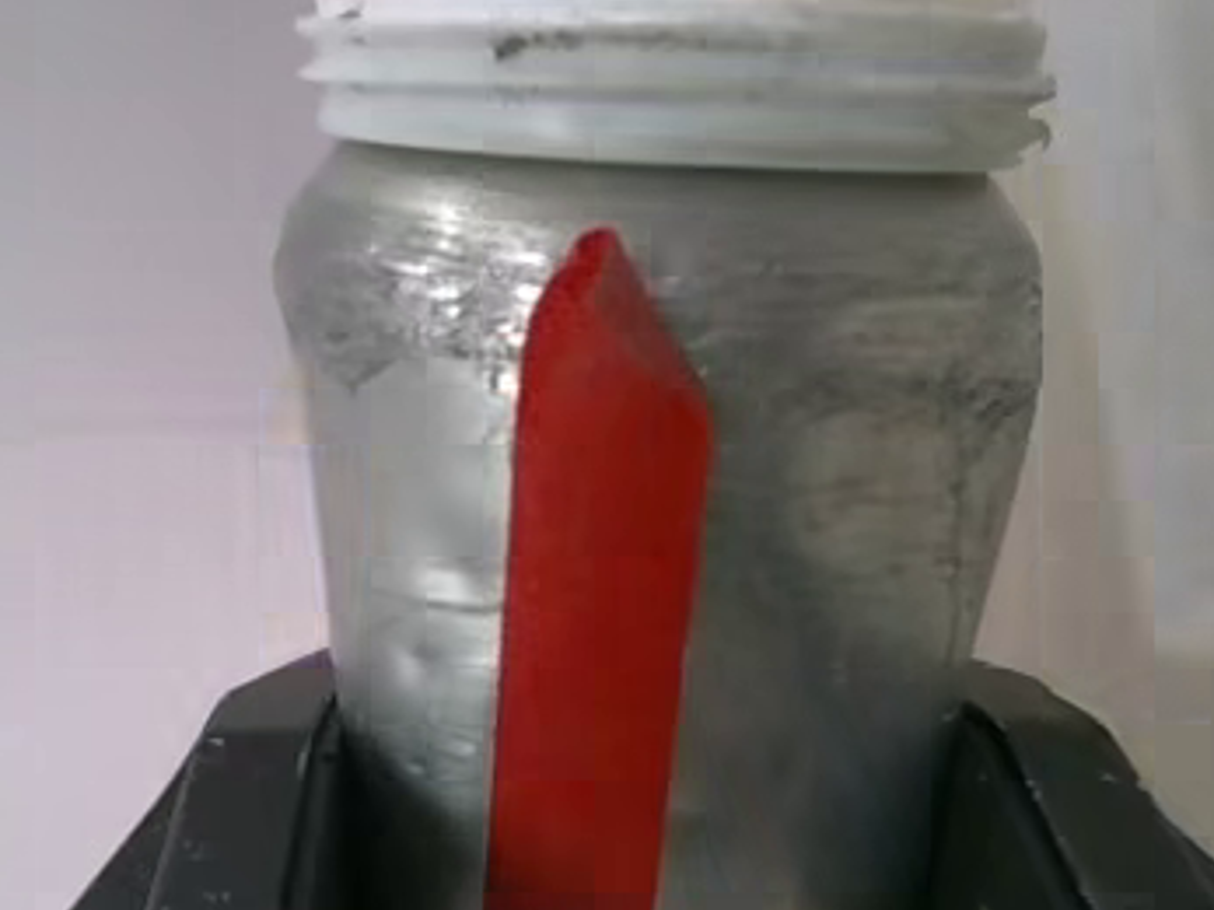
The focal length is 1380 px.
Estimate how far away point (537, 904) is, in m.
0.07
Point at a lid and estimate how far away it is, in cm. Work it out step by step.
Pixel: (509, 71)
Opposite edges: (308, 64), (1052, 93)
Span in the image = √((1052 - 308)² + (93 - 64)²) = 745 px
Physical span ≈ 3.8 cm
Distance from the camera = focal length × physical span / span in the image = 1380 × 3.8 / 745 = 7.0 cm
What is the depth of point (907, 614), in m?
0.07
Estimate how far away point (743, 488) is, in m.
0.07
